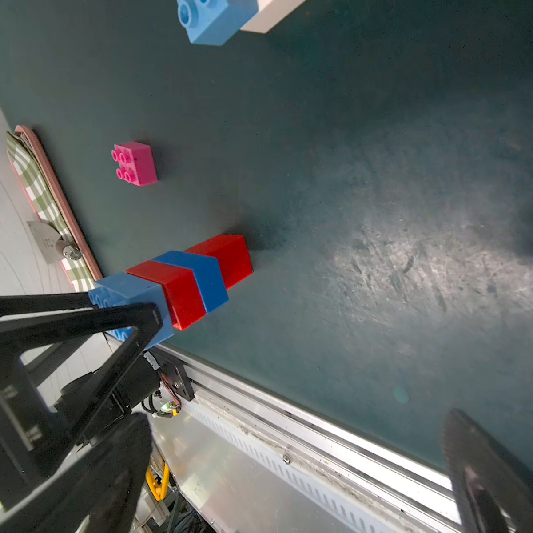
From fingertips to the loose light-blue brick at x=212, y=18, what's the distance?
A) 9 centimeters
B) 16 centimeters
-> B)
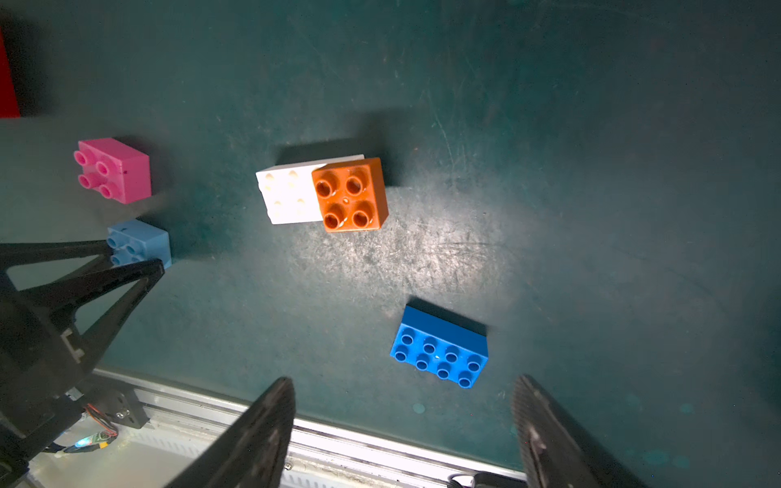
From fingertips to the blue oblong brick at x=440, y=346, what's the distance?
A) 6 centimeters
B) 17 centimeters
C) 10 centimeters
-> C)
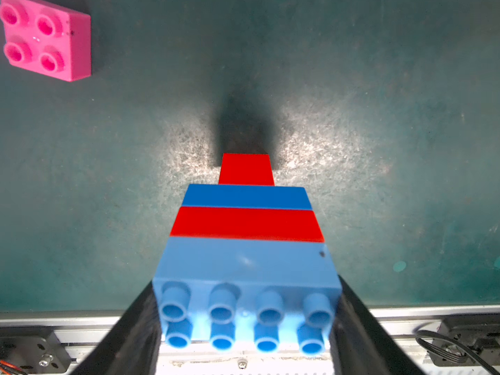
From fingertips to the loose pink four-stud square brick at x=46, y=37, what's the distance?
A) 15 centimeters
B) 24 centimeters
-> A)
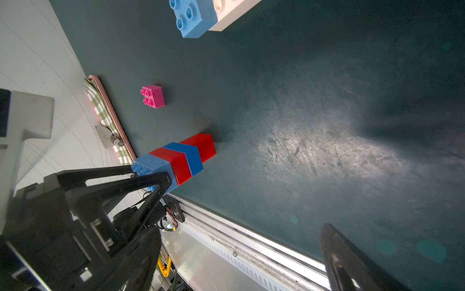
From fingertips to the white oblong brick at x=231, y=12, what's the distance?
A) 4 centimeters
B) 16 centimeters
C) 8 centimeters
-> B)
